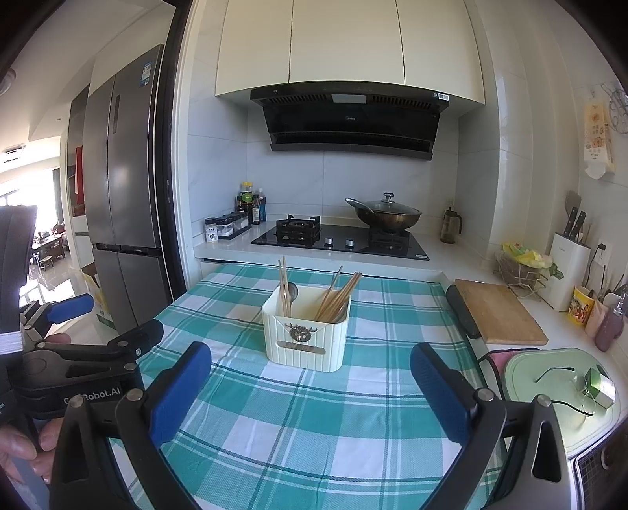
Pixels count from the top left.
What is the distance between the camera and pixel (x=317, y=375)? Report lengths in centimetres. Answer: 43.5 centimetres
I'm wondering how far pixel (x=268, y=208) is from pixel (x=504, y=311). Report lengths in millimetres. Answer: 1320 millimetres
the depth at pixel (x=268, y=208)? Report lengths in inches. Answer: 57.3 inches
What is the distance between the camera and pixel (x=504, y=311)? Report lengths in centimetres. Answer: 49.3 centimetres
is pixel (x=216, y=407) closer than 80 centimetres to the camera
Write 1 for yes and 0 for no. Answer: 1
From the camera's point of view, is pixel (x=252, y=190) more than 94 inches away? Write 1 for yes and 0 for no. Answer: 0
